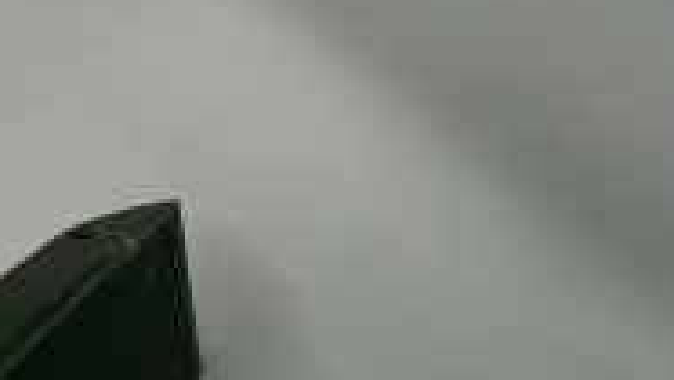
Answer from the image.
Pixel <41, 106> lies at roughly 126mm from the camera.
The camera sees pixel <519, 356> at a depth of 97mm.
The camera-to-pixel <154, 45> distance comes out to 128mm.
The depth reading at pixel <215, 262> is 110mm.
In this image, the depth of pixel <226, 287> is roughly 108mm.
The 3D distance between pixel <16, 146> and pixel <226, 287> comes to 39mm.
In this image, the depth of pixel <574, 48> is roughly 116mm.
